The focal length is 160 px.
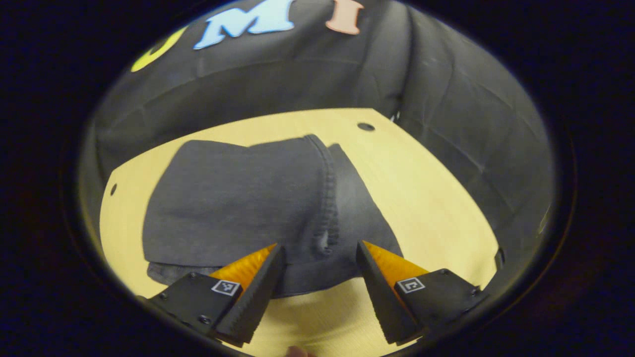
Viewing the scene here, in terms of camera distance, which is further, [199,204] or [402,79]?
[402,79]

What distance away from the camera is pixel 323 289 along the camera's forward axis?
0.393ft

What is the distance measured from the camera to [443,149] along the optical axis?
555 millimetres

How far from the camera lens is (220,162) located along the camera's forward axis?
212mm

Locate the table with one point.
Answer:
(436,198)

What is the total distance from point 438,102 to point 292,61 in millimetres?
658

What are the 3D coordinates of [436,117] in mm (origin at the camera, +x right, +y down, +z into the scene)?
(562, -341, 534)

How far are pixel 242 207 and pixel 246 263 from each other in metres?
0.094

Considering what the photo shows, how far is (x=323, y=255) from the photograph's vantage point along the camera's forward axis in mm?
141

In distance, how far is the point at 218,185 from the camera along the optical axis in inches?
7.17

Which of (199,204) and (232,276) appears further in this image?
(199,204)

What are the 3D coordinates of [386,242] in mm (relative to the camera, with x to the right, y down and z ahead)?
(80, 82, 159)

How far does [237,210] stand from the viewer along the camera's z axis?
0.545 ft

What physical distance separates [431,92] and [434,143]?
28.9 cm

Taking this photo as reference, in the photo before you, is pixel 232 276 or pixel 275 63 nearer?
pixel 232 276

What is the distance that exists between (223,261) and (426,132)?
0.881 metres

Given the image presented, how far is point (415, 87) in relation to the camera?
536mm

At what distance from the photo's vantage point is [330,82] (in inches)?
17.23
